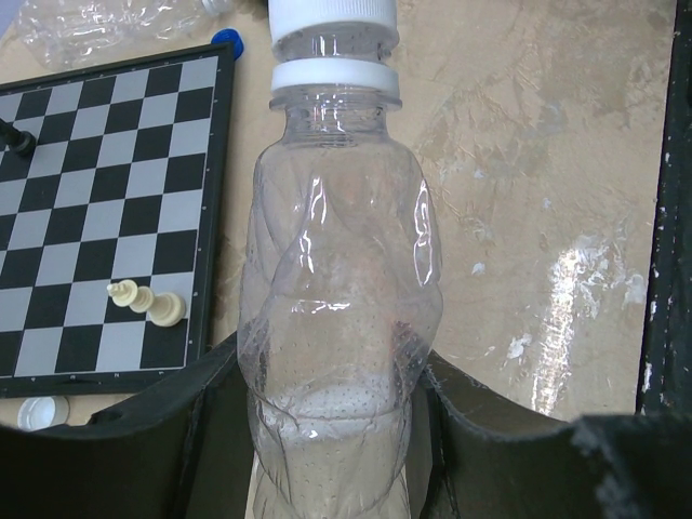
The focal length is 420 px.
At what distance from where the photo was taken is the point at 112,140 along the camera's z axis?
377mm

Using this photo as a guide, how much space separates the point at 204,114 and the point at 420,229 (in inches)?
13.01

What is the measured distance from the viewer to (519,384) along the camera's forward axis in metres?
0.267

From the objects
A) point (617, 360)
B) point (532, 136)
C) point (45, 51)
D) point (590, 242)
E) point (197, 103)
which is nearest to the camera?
point (617, 360)

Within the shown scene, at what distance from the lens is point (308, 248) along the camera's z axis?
88 mm

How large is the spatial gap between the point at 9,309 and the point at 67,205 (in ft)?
0.313

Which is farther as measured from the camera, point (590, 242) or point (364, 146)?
point (590, 242)

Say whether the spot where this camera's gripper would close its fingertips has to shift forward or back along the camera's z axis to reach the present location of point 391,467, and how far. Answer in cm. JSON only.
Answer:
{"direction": "back", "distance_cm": 5.5}

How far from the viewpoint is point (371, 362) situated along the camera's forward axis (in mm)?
87

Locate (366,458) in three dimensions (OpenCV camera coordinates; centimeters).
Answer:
(0.3, 4.1, 8.8)

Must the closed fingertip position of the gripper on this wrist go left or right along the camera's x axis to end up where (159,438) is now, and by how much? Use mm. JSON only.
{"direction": "left", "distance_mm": 21}

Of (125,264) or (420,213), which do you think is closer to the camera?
(420,213)

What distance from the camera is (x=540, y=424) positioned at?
0.064m

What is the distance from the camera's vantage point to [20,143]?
386mm

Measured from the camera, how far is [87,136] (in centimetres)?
38.5

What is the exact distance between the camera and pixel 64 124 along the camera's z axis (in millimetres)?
396

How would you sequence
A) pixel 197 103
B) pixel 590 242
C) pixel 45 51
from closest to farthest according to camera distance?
1. pixel 590 242
2. pixel 197 103
3. pixel 45 51

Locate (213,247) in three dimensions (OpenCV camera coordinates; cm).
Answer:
(-10.6, -1.2, 32.1)

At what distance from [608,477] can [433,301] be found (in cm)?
6.7

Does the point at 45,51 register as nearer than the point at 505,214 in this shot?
No

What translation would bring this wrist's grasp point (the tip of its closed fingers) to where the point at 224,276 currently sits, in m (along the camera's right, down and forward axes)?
(-0.093, -0.014, 0.184)

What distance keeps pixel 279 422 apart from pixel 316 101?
68mm

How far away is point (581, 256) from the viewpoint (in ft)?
0.942

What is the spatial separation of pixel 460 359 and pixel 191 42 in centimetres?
40.5

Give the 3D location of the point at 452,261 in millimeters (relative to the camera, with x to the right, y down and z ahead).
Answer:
(71, -1, 303)

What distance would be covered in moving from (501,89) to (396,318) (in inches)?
12.55

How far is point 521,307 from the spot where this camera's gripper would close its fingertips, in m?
0.182
